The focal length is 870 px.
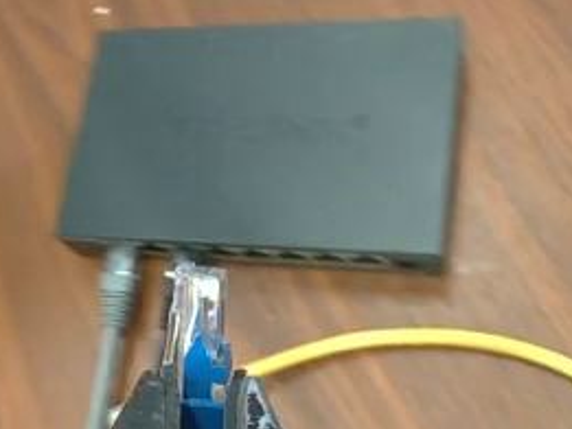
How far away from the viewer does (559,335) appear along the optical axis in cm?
31.8

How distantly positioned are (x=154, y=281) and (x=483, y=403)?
0.142 metres

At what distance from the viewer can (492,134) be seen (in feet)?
1.163

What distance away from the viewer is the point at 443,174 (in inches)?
12.80

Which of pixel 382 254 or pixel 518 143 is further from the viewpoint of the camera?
pixel 518 143

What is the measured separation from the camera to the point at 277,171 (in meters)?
0.342

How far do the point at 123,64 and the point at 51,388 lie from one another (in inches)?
5.68

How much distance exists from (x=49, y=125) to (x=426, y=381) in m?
0.214

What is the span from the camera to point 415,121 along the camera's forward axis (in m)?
0.336

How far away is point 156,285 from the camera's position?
361mm

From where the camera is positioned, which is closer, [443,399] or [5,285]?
[443,399]

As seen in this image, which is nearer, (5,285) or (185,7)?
(5,285)

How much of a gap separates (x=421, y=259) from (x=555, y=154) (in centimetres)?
7.2

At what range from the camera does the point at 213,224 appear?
1.113 feet

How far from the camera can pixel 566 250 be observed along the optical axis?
330 millimetres

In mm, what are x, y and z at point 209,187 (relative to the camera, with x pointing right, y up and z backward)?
(-31, 11, -346)

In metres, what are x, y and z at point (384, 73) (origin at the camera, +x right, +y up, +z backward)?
(0.038, 0.055, -0.348)

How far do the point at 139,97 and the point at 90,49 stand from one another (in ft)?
0.213

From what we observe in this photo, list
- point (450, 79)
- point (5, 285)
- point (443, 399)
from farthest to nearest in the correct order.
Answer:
point (5, 285)
point (450, 79)
point (443, 399)

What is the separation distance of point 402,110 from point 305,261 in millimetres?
69

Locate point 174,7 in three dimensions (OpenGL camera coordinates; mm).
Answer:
(-54, 98, -417)

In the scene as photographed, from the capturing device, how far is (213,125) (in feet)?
1.170

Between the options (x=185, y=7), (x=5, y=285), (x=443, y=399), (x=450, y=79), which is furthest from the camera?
(x=185, y=7)
